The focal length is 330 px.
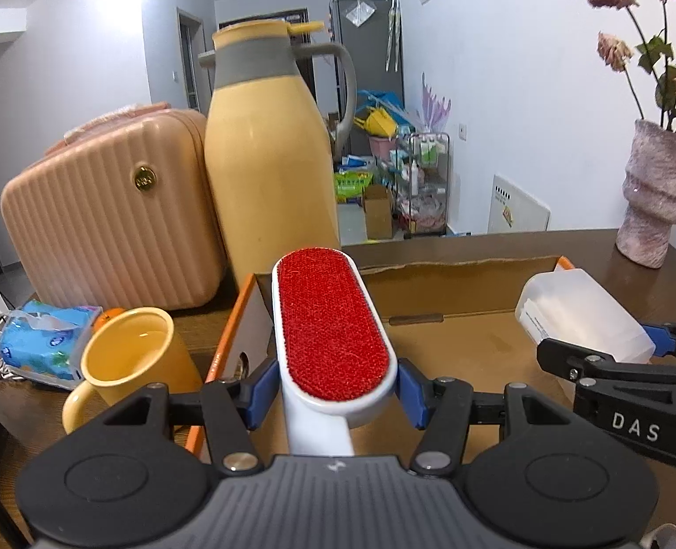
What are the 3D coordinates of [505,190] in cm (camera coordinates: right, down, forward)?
(70.3, -35.7, 122.8)

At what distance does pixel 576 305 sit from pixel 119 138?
39.7 cm

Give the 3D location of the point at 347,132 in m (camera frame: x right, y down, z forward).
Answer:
(0.010, -0.151, 0.329)

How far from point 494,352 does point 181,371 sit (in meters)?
0.284

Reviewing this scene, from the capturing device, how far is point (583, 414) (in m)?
0.094

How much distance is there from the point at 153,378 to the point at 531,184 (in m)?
1.278

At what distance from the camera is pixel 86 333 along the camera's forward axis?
0.285 metres

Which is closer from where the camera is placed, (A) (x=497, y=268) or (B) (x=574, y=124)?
(A) (x=497, y=268)

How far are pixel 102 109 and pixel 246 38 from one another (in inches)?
104.05

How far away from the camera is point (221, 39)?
246 millimetres

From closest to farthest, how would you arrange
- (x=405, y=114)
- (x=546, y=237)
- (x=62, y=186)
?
(x=62, y=186) → (x=546, y=237) → (x=405, y=114)

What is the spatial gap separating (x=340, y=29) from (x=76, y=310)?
281.0 cm

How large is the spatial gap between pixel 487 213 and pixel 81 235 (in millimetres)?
1564

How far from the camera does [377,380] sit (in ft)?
0.412

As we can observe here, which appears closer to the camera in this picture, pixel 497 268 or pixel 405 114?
pixel 497 268

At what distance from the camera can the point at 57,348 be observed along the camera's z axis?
248 mm

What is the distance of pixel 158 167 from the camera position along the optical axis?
0.275 metres

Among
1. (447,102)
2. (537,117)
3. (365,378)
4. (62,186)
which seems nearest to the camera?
(365,378)

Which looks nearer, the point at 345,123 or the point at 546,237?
the point at 345,123

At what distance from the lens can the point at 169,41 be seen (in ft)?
6.873

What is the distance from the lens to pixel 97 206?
281mm

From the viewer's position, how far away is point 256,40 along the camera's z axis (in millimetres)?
248

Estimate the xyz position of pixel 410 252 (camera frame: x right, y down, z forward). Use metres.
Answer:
(0.101, -0.031, 0.454)
